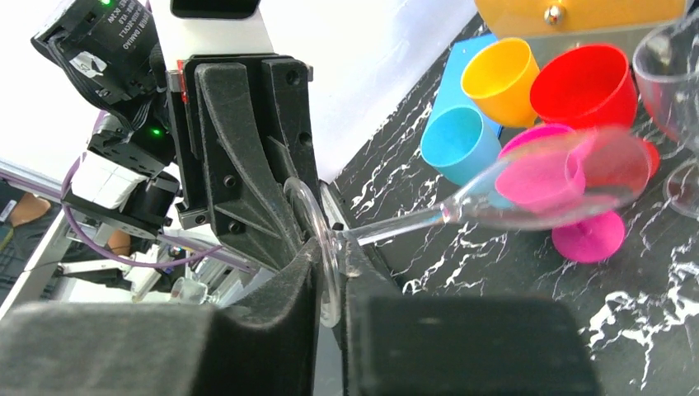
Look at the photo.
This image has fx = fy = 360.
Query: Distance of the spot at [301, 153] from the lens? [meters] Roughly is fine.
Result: Looks like 0.19 meters.
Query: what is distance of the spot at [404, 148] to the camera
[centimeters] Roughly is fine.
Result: 73 centimeters from the camera.
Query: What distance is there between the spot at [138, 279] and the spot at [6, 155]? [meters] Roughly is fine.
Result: The distance is about 0.85 meters.
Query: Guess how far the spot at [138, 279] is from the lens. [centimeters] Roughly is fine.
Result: 137 centimeters, roughly.
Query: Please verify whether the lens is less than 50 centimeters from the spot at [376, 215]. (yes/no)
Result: No
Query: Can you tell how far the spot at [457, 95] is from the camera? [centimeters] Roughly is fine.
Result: I'd estimate 67 centimeters.
